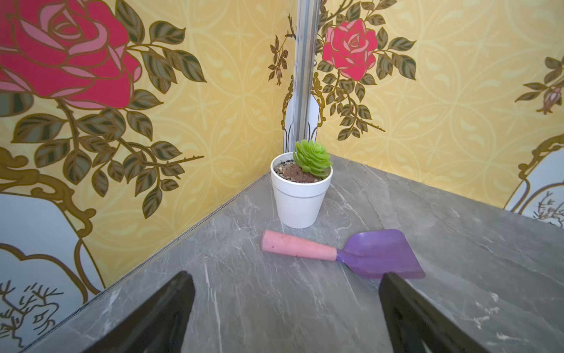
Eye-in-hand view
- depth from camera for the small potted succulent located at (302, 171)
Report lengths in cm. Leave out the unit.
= 28.7
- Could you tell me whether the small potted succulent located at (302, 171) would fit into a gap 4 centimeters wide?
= No.
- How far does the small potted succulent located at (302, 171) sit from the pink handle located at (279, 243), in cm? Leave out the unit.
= 9.9
